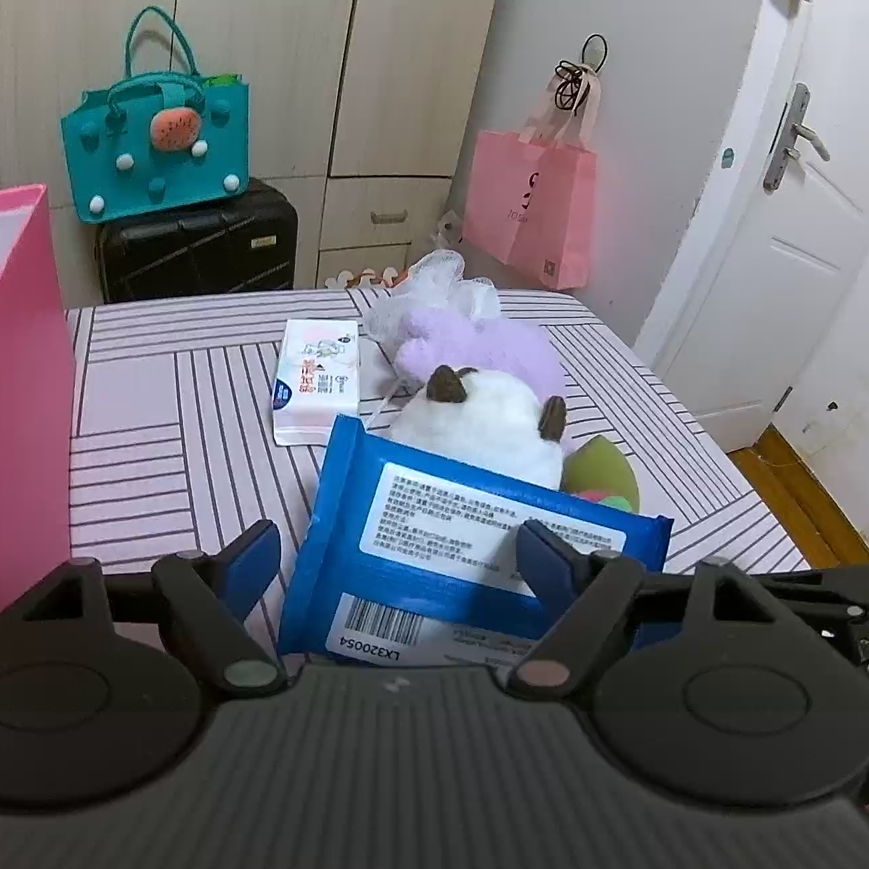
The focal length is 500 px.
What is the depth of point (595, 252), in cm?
83.1
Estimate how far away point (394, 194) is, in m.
1.119
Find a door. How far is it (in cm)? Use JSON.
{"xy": [789, 234], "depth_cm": 73.4}
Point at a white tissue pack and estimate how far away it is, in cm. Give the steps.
Pixel: (318, 382)
Edges: (274, 382), (359, 382)
Size in the image = 359 - 274 = 85 px
True size ≈ 4.2 cm
Distance = focal length · true size / size in the image = 500 · 4.2 / 85 = 24.7 cm
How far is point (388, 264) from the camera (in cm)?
126.4
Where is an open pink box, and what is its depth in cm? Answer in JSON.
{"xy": [1, 402], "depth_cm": 11.4}
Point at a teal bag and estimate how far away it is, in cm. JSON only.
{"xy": [154, 154], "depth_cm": 63.0}
